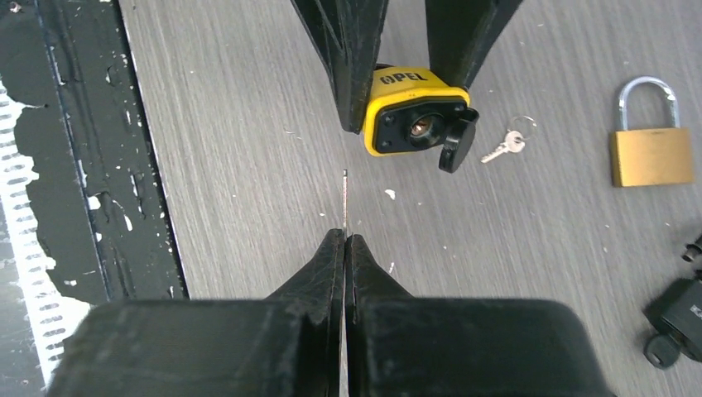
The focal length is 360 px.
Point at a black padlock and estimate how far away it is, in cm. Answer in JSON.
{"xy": [674, 312], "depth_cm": 30.4}
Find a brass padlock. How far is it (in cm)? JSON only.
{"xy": [651, 152], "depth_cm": 31.4}
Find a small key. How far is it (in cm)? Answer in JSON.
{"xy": [512, 145], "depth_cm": 32.4}
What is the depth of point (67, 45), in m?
0.306
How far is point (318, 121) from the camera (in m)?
0.317
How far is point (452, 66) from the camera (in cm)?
16.2
